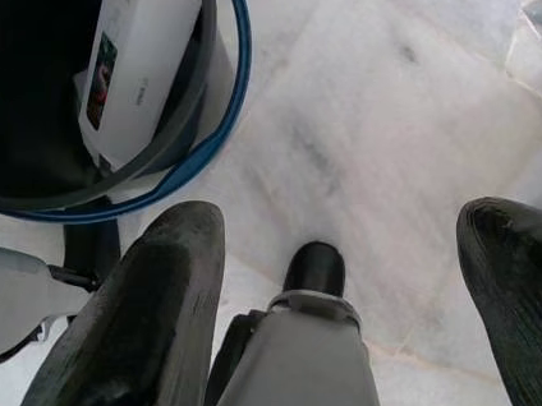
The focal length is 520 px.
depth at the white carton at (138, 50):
50 cm
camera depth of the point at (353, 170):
64 cm
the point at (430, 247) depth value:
63 cm
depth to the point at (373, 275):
63 cm
